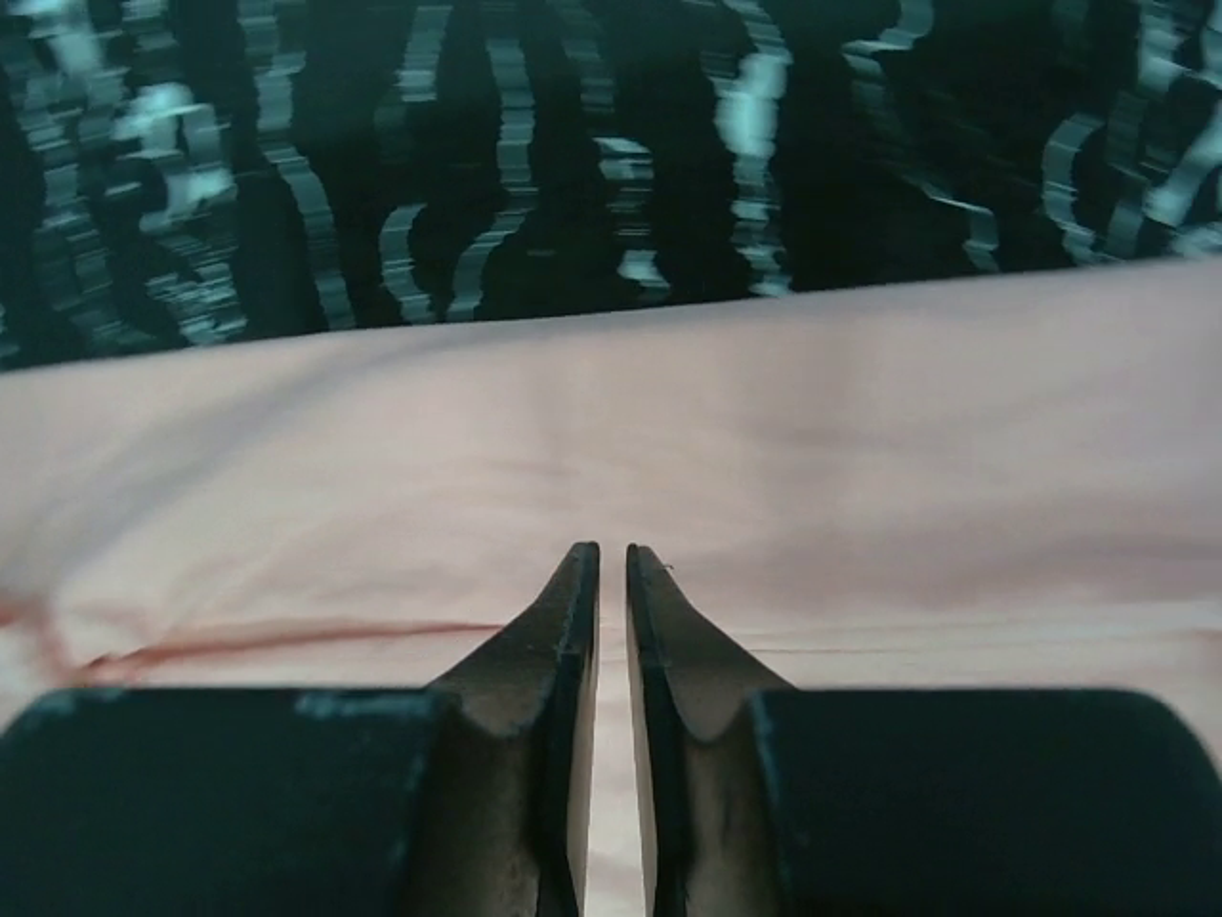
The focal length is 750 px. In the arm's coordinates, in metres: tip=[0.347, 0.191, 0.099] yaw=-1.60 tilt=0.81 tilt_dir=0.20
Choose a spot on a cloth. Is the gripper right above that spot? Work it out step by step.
Cloth: pixel (927, 482)
Going straight down, the gripper lands at: (674, 507)
Gap right in the picture: about 0.072 m
Gap up in the picture: about 0.008 m
Picture right, in the arm's axes = (cos(yaw), sin(yaw)) = (cos(-1.60), sin(-1.60)) = (-0.029, -1.000)
Picture up, in the arm's axes = (-sin(yaw), cos(yaw)) = (1.000, -0.029)
Move = gap right * picture right + gap up * picture up = 0.072 * (-0.029, -1.000) + 0.008 * (1.000, -0.029) = (0.006, -0.072) m
Goal = tip + move = (0.347, 0.191) + (0.006, -0.072) = (0.353, 0.119) m
Length of the move = sqrt(0.006^2 + (-0.072)^2) = 0.072 m
Lined up (within 0.02 m)? 0.072 >= 0.02, so no
